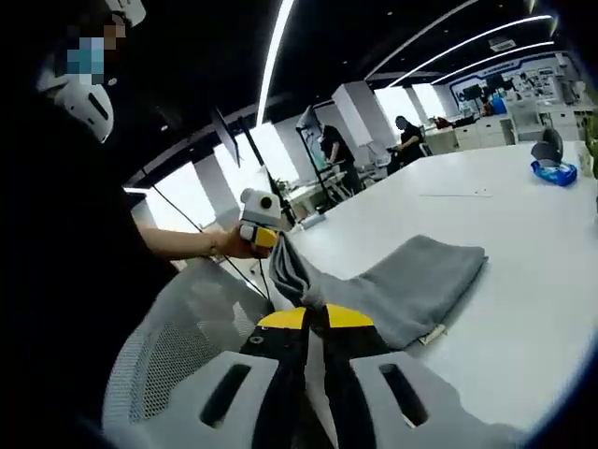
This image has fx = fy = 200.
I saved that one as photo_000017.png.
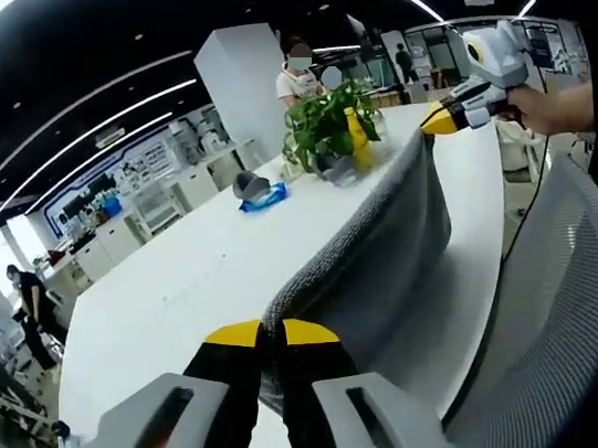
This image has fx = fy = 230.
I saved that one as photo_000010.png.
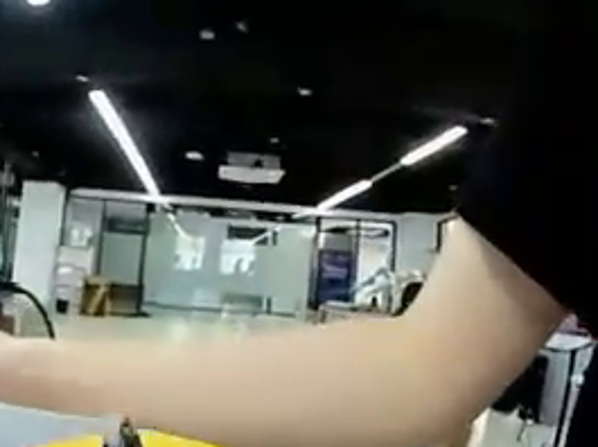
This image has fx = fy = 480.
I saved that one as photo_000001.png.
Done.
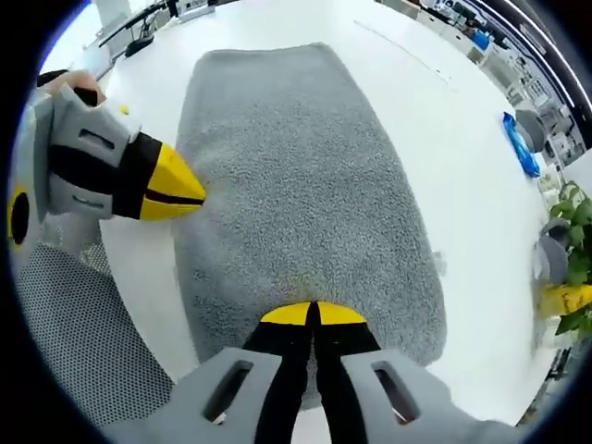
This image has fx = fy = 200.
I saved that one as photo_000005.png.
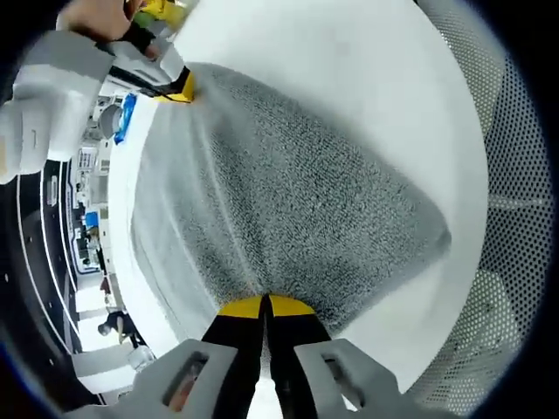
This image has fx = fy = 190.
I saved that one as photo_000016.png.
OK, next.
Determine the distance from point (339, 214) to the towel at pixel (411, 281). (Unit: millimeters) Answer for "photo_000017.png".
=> Around 612 millimetres.
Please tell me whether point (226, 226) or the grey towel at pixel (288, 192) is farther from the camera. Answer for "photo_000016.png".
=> Point (226, 226).
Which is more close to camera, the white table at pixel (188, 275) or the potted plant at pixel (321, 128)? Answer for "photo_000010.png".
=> The white table.
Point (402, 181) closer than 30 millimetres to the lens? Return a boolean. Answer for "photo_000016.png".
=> False
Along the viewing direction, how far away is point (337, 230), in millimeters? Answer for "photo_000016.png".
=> Around 91 millimetres.
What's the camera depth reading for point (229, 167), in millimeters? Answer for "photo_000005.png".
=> Around 140 millimetres.
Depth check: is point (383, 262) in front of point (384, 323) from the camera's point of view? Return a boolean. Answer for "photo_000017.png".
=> False
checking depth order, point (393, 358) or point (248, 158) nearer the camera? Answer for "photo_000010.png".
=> Point (393, 358).
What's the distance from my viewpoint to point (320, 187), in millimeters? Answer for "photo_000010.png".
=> Around 743 millimetres.
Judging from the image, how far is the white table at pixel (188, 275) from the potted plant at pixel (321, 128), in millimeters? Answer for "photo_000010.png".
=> Around 603 millimetres.
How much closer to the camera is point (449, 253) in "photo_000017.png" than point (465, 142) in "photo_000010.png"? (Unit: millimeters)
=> 378 millimetres.
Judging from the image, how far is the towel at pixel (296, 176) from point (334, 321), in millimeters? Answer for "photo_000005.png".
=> Around 101 millimetres.
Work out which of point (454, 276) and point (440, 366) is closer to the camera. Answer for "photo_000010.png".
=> Point (440, 366).
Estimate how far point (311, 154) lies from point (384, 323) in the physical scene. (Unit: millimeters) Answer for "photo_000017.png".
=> Around 2094 millimetres.
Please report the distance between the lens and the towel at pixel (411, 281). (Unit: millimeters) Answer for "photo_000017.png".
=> Around 258 millimetres.
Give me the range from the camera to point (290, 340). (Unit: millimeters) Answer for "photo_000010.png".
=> Around 84 millimetres.
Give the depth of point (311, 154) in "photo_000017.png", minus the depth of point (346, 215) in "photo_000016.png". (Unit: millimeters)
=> 2033 millimetres.
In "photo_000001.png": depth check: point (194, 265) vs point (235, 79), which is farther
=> Point (194, 265).
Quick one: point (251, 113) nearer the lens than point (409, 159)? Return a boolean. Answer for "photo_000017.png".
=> False
